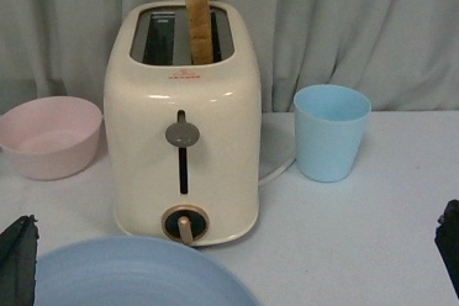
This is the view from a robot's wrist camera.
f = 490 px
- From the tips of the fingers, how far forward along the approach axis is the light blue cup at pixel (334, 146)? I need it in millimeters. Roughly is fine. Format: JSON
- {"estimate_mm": 321}
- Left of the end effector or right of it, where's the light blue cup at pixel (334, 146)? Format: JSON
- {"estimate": "right"}
